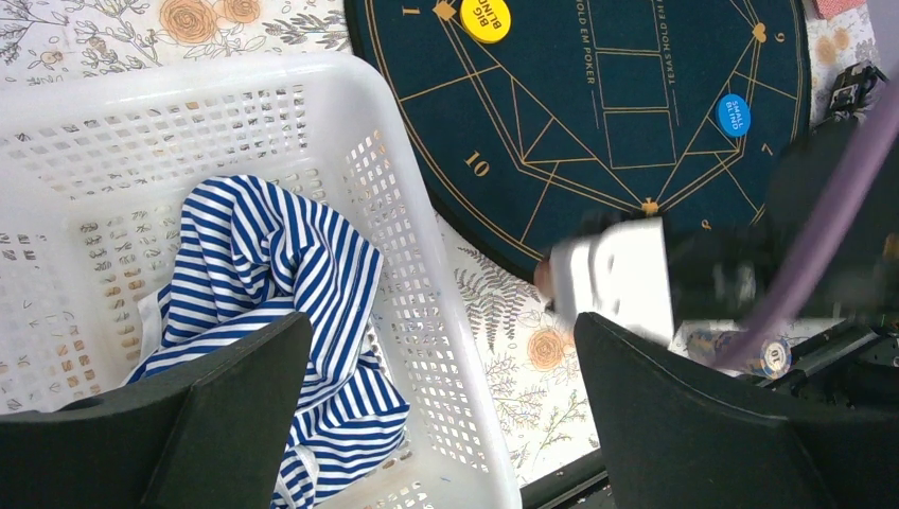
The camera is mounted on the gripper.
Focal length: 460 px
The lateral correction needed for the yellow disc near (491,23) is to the right.
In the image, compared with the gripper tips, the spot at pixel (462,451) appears lower.
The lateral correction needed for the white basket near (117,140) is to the left.
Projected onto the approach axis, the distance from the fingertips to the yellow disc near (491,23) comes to 14 inches.
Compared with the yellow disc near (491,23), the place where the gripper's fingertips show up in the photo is lower.
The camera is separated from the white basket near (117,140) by 11 inches.
